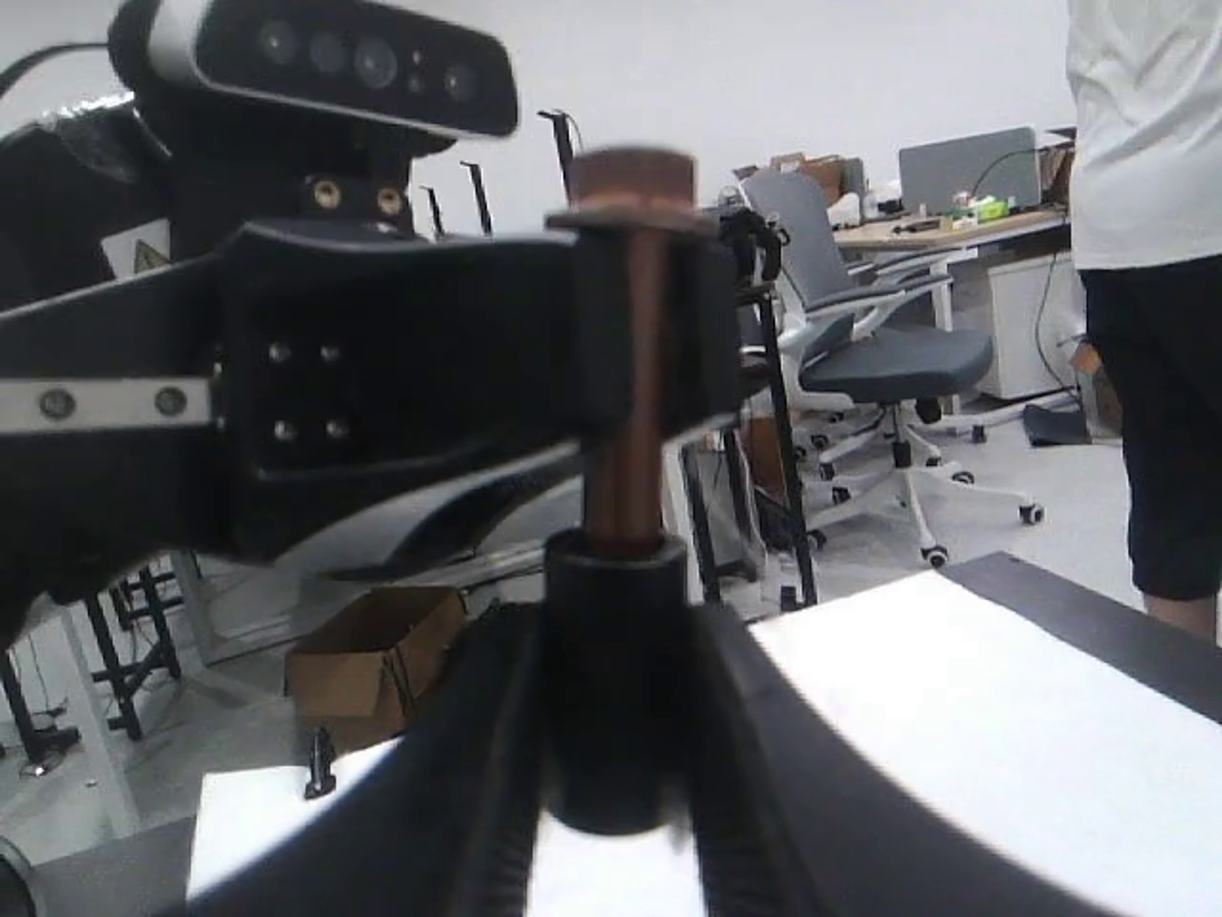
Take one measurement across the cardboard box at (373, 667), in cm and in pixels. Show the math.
True span ≈ 42.9 cm
Opposite edges: (302, 719), (463, 603)
Span in pixels = √((463 − 302)² + (719 − 603)²) = 198 px
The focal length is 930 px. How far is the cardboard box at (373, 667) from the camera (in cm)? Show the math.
Depth = focal length × true span ÷ span in pixels = 930 × 42.9 ÷ 198 = 201.5 cm
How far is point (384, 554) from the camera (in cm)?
15.2
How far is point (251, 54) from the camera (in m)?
0.183
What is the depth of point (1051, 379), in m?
3.546
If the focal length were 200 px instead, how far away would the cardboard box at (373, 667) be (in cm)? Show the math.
Depth = focal length × true span ÷ span in pixels = 200 × 42.9 ÷ 198 = 43.3 cm
